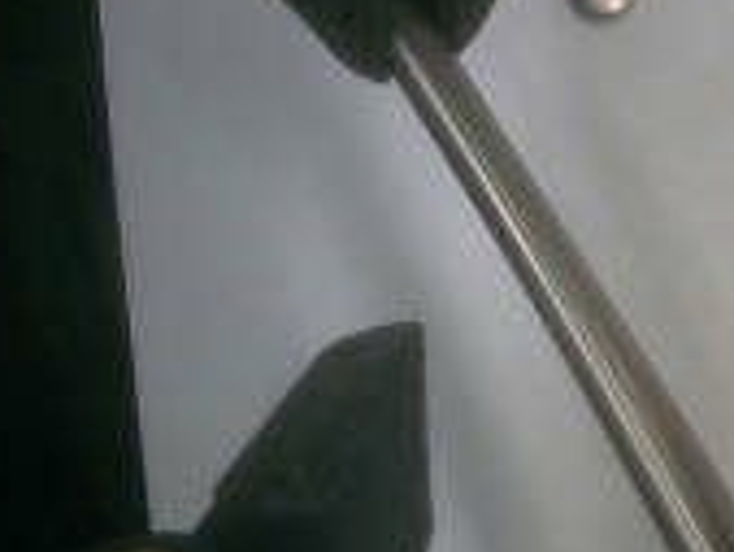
Prompt: Distance of the surface at 675,41 from the lens?
A: 11.0 centimeters
B: 30.9 centimeters
C: 18.4 centimeters
Response: C

Prompt: Distance of the handle at 597,345 from the lens?
A: 24.9 centimeters
B: 16.4 centimeters
C: 7.2 centimeters
D: 10.9 centimeters
Response: D

Prompt: Could you figure out which of the surface at 336,397 and the surface at 419,63 is farther away?
A: the surface at 336,397
B: the surface at 419,63
Response: B

